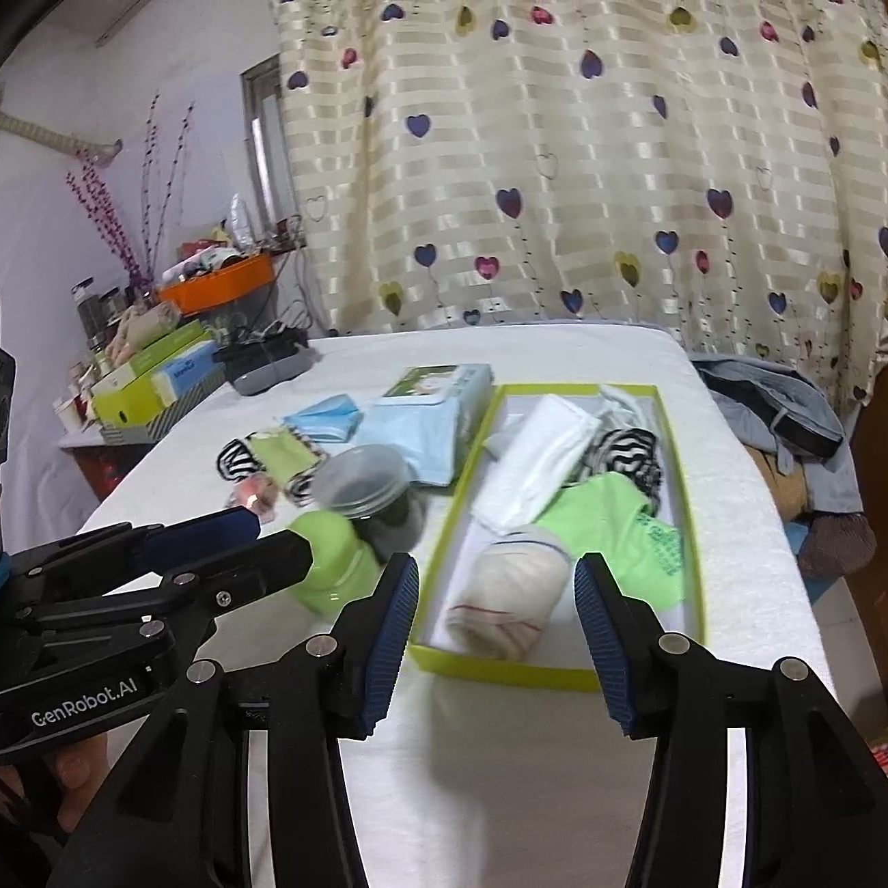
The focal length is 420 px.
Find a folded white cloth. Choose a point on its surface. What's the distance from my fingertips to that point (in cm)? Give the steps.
Where the fingertips would meet: pixel (495, 573), depth ~ 12.9 cm
Folded white cloth: pixel (535, 451), depth ~ 28.5 cm
Forward = object depth - fingertip depth = 28.5 - 12.9 = 15.6 cm
Right of the fingertips ~ 2.8 cm
Down from the fingertips ~ -4.0 cm
Straight-line distance = sqrt(forward**2 + right**2 + down**2) = sqrt(15.6**2 + 2.8**2 + (-4.0)**2) = 16.3 cm
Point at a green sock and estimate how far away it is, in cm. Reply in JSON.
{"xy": [604, 518], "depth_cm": 25.9}
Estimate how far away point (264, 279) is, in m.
0.844
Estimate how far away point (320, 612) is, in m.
0.229
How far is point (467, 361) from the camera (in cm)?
55.1
